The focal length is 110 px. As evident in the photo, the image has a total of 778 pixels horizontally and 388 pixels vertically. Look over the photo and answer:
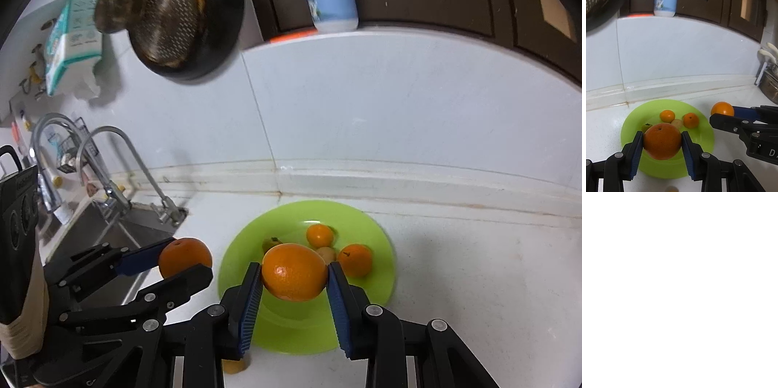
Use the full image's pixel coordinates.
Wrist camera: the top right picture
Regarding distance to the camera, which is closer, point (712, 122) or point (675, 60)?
point (712, 122)

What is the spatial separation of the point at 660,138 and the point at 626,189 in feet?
0.535

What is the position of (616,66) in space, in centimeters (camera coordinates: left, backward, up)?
(16.7, -25.3, 8.1)

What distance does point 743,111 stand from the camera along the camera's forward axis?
14.1 centimetres

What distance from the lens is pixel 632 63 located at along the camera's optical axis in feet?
0.887

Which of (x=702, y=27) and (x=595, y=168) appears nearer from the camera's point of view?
(x=595, y=168)

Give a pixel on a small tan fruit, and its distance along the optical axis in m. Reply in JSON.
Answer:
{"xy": [676, 122], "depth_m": 0.262}

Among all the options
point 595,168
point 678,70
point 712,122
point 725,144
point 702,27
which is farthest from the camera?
point 678,70

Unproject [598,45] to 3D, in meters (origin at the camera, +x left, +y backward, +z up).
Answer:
(0.191, -0.196, 0.127)

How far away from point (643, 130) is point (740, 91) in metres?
0.477

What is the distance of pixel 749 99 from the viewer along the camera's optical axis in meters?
0.466

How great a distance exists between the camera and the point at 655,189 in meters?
0.155

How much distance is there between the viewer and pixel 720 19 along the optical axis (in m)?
0.361

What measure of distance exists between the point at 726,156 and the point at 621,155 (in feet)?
0.833

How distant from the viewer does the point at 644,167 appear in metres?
0.172

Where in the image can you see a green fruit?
(645, 127)

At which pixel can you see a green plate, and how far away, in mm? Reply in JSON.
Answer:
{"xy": [702, 136], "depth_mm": 259}

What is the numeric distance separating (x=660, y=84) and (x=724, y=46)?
0.272 m

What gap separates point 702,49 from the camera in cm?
34.0

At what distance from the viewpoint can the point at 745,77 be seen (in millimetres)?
540
